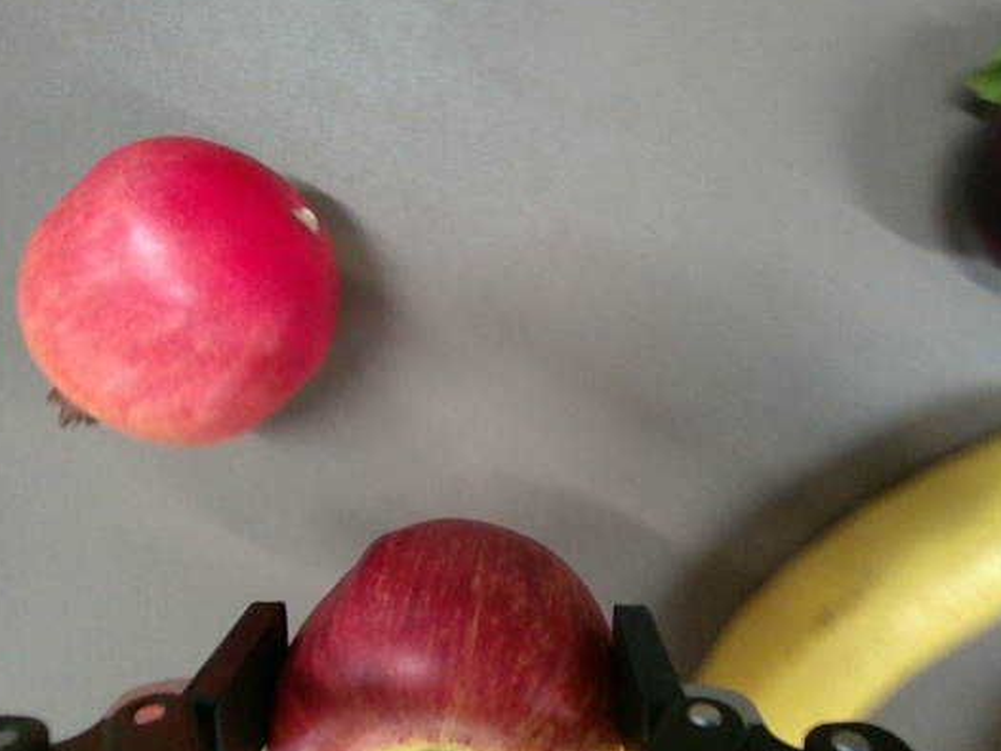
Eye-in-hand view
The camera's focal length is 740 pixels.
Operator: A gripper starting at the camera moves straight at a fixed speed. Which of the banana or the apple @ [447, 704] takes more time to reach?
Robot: The banana.
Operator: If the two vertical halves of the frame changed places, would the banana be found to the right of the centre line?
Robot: No.
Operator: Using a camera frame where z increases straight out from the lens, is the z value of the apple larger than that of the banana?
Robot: No.
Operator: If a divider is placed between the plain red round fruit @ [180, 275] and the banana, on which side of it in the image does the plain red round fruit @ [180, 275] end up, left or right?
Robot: Left.
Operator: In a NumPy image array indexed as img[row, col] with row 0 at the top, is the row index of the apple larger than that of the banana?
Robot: Yes.
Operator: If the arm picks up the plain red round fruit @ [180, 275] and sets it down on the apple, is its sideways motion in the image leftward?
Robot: No.
